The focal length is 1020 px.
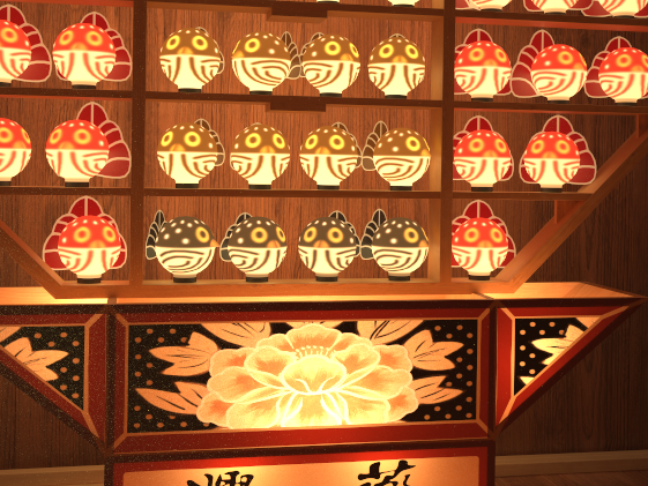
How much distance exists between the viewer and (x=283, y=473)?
2300 millimetres

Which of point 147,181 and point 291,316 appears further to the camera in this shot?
point 147,181

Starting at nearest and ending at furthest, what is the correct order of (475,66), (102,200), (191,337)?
(191,337) < (475,66) < (102,200)

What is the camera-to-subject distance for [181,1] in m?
2.31

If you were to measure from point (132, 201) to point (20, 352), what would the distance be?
41 centimetres

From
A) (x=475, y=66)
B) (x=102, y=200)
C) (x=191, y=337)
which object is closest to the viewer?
(x=191, y=337)

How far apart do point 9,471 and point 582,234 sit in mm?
1820

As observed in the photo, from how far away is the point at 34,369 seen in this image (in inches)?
86.0

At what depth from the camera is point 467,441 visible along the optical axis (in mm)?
2373

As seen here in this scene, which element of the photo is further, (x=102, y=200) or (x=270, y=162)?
(x=102, y=200)

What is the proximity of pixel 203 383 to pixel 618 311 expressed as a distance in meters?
0.98

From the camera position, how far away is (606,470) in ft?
10.3

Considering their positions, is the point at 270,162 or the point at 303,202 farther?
the point at 303,202

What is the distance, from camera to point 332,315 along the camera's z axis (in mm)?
2293

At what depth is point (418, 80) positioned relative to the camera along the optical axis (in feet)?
8.00

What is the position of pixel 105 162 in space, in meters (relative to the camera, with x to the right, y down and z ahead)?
(-0.50, -0.19, 2.35)

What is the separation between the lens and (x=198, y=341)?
224 centimetres

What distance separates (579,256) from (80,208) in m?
1.59

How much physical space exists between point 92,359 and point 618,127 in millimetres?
1836

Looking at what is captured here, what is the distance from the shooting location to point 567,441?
324 centimetres

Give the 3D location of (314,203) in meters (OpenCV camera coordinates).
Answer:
(-0.03, -0.12, 3.03)

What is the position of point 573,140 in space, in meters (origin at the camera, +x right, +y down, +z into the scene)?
(0.64, -0.26, 2.60)

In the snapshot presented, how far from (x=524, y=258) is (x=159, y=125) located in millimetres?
1114
